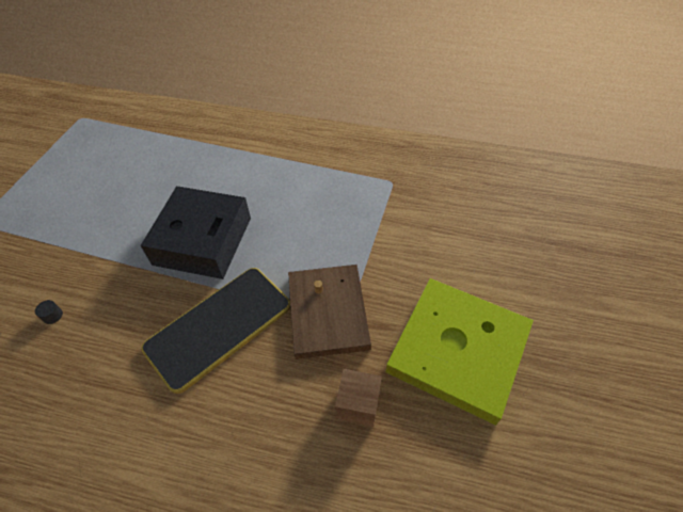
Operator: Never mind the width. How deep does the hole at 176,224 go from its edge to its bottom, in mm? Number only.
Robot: 5
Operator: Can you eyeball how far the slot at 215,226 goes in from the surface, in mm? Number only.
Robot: 8
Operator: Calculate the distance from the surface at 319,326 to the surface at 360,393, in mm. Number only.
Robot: 91
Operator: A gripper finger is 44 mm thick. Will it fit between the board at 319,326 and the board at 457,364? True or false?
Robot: false
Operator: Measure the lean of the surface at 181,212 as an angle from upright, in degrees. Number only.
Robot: 90
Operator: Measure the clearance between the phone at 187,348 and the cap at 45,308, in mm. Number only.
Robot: 107
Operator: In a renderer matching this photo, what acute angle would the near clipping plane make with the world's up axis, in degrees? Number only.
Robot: 54
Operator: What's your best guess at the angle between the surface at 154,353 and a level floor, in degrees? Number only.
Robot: 1
